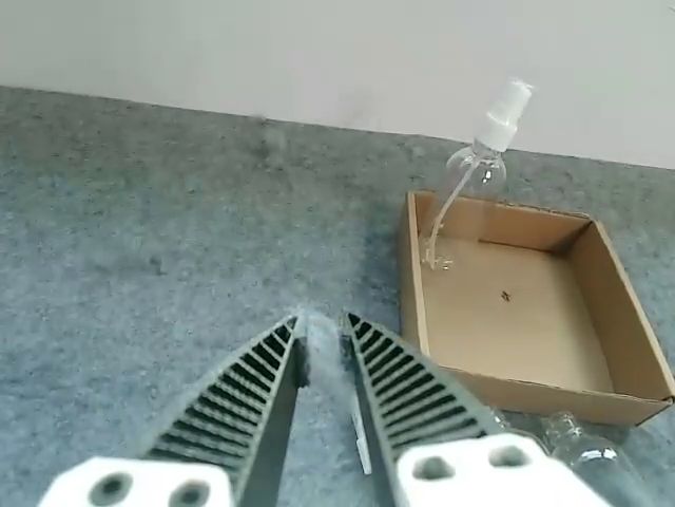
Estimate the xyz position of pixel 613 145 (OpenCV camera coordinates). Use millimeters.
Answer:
(289, -112, 500)

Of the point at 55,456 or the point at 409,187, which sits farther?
the point at 409,187

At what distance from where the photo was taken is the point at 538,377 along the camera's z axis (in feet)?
1.020

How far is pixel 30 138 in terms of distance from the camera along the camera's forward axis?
39.9 centimetres

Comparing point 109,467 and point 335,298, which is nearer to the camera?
point 109,467

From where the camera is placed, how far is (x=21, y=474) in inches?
9.11

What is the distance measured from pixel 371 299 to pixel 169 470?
0.265 metres

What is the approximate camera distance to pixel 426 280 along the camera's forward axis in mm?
354

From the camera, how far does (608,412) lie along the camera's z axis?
0.281 metres

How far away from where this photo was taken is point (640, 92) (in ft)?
1.495

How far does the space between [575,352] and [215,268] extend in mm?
255

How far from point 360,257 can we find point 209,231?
11.5 centimetres

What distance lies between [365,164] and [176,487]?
15.45 inches

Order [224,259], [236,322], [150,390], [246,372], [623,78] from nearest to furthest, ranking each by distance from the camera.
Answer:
[246,372] → [150,390] → [236,322] → [224,259] → [623,78]

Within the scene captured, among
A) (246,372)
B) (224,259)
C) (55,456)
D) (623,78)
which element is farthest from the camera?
(623,78)

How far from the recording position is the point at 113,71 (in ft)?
1.417

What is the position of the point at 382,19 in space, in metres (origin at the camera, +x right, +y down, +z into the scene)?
(0.039, -0.197, 0.405)

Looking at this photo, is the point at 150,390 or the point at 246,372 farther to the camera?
the point at 150,390

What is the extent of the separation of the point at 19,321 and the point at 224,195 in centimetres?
16.6

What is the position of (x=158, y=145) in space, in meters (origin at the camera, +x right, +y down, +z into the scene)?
(-0.155, -0.094, 0.418)

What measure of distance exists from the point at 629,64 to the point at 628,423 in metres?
0.323

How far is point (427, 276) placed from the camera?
0.356m

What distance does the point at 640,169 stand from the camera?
515 millimetres
